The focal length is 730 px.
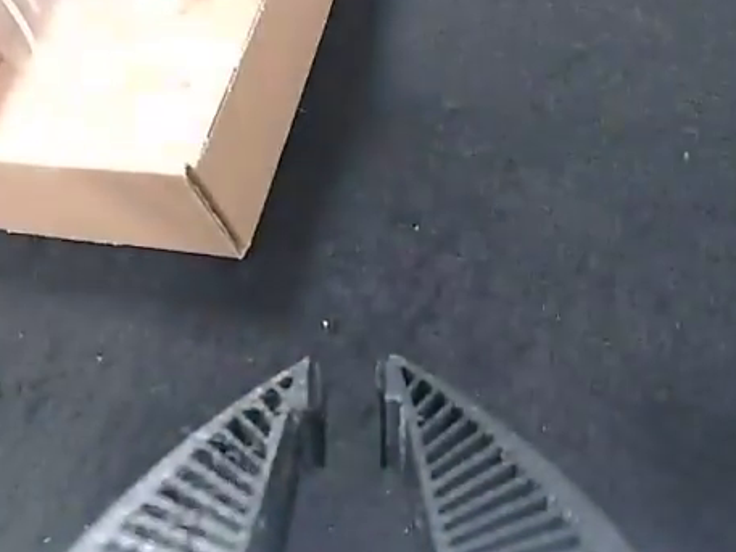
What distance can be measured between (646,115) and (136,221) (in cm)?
16.5

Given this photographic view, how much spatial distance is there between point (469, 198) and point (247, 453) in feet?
0.479

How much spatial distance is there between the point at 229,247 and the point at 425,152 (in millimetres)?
72

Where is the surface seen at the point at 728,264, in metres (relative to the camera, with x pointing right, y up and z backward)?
(0.101, 0.003, -0.204)

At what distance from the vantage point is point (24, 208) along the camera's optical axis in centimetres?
24.4

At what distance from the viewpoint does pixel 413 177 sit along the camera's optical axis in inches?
9.53

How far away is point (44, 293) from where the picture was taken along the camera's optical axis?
10.02 inches

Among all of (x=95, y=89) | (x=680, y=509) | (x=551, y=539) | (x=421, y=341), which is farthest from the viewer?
(x=95, y=89)

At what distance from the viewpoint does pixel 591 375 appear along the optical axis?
0.199 metres

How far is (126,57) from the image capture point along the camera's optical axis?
286 millimetres

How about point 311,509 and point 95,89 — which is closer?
point 311,509

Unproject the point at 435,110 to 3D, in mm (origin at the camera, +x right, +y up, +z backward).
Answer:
(23, 57, -253)

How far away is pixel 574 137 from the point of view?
23.5cm

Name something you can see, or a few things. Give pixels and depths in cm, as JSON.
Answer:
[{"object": "box", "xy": [71, 200], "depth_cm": 22.8}]

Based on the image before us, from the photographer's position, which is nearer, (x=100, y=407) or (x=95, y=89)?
(x=100, y=407)

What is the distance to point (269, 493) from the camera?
0.102 m

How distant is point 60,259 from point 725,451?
218 mm

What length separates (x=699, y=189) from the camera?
21.7cm
